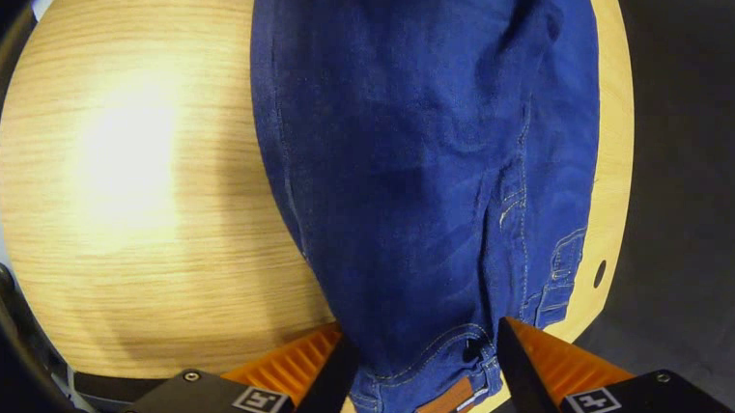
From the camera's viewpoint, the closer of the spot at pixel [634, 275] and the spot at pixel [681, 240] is the spot at pixel [681, 240].
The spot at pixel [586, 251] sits 30.5 centimetres from the camera.
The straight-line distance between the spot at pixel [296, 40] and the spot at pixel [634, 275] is 67.7 centimetres.
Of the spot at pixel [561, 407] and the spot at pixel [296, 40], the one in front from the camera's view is the spot at pixel [561, 407].
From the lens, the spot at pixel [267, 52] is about 9.5 centimetres away.
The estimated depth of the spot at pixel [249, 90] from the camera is 9.9 centimetres.
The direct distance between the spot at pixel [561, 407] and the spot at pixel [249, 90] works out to 15.4 centimetres.
